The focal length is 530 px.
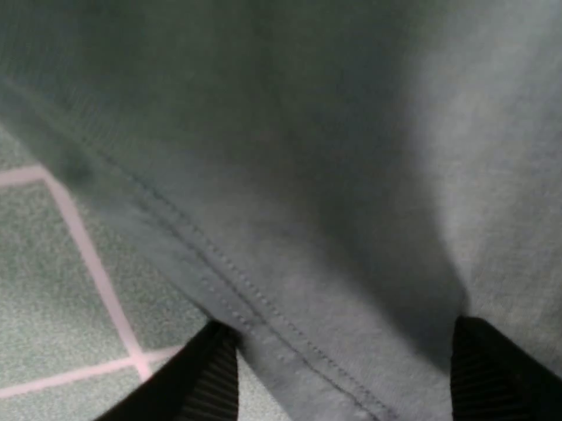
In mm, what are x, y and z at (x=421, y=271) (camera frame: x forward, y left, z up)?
(109, -29, -13)

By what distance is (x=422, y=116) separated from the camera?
0.294ft

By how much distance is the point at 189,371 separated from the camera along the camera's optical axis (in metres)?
0.093

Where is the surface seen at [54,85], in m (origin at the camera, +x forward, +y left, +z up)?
(0.086, 0.035, 0.019)

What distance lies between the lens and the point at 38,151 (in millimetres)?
92

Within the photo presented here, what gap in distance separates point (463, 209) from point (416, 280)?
0.018 meters

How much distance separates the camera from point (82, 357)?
0.118m

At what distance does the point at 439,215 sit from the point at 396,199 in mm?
11

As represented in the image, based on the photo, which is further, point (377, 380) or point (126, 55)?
point (377, 380)

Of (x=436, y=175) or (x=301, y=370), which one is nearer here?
(x=436, y=175)

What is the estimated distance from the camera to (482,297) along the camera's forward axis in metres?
0.117

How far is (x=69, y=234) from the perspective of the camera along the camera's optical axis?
0.337 ft

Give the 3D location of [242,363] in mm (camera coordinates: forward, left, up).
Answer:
(123, 9, -35)

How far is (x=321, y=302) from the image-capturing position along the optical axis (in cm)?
11.2

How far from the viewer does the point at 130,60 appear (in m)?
0.085

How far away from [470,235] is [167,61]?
0.067 m

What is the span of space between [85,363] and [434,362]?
79 mm

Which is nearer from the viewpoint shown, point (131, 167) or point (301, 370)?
point (131, 167)

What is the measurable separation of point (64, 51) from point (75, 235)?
35 mm

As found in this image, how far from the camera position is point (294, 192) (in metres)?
0.097

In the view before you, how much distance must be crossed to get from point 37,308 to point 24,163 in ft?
0.106
